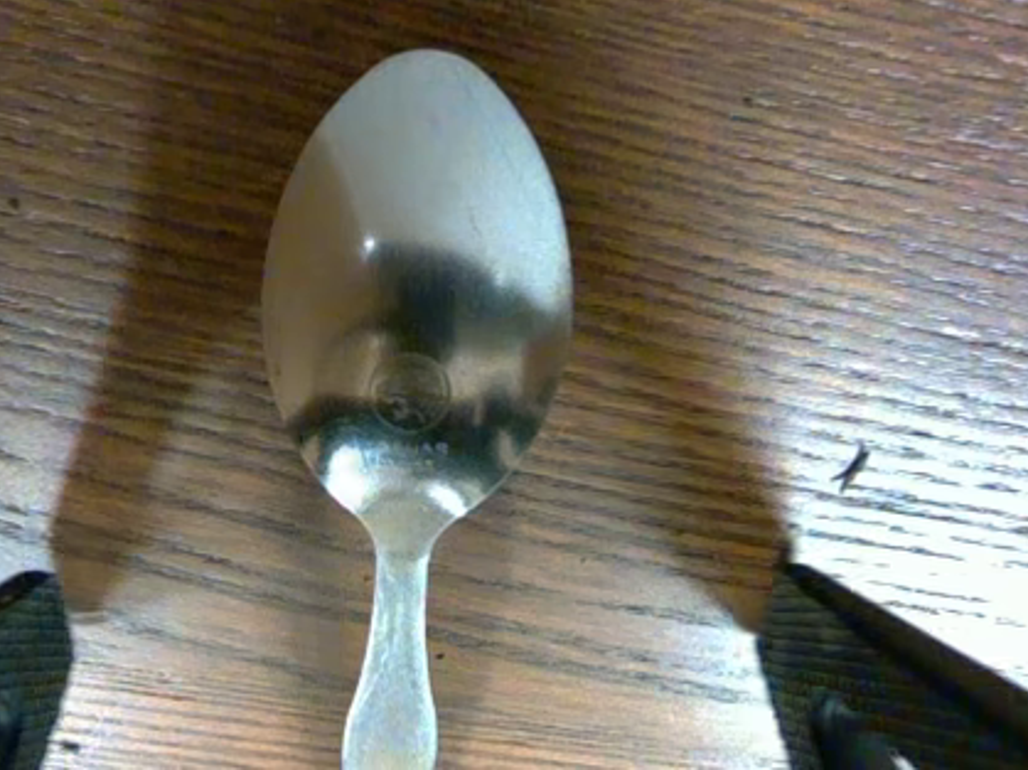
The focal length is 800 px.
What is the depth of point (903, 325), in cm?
8.2
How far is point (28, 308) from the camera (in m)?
0.08
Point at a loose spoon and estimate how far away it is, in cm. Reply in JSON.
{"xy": [421, 289], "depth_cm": 7.2}
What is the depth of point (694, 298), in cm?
8.1
